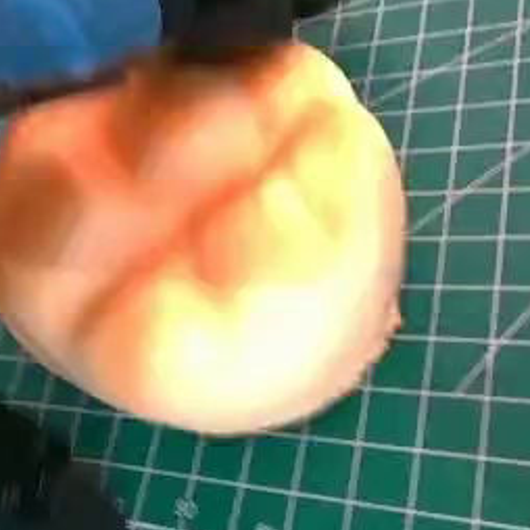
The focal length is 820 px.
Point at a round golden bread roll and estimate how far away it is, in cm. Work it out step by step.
Location: (201, 247)
Edge pixels: (169, 60), (224, 435)
Size in the image = √((224 - 169)² + (435 - 60)²) = 379 px
Actual size ≈ 6.1 cm
Depth = focal length × actual size / size in the image = 820 × 6.1 / 379 = 13.2 cm
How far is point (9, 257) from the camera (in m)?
0.137
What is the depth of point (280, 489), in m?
0.137
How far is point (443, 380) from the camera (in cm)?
13.3
